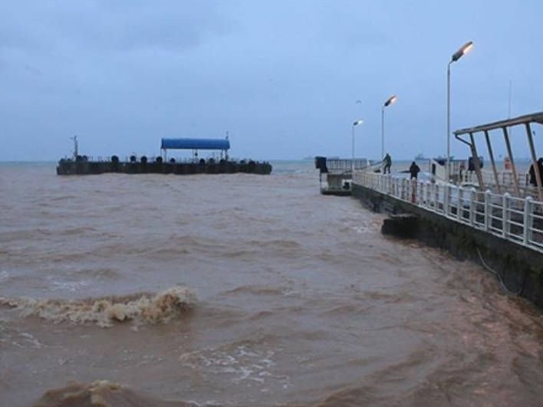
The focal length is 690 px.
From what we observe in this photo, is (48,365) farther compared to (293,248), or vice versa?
(293,248)

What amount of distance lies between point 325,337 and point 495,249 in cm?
522

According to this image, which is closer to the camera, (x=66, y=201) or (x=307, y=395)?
(x=307, y=395)

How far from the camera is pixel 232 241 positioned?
828 inches

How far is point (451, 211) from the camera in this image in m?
19.0

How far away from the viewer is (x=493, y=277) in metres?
13.5

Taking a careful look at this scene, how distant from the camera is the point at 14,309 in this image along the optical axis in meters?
12.0

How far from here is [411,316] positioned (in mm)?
11331

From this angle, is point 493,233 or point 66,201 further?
point 66,201

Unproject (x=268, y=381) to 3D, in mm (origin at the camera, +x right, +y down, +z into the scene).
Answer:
(-37, 2110, 8152)

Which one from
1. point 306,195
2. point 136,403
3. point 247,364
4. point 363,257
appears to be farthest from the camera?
point 306,195

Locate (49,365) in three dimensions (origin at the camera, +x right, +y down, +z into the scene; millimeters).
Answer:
(-2773, 2049, 8912)

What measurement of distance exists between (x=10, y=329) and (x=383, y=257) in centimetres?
966

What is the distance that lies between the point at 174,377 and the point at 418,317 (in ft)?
15.0

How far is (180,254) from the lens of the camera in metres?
18.5

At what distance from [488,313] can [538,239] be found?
2639mm

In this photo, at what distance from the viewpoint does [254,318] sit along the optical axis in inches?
447

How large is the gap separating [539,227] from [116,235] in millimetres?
13145

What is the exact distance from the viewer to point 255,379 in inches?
325

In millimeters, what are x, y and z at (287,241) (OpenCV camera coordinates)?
(487, 1159, 20771)

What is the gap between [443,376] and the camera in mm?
8159

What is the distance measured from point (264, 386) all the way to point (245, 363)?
988mm

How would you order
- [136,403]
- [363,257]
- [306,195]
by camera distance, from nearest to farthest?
[136,403] < [363,257] < [306,195]
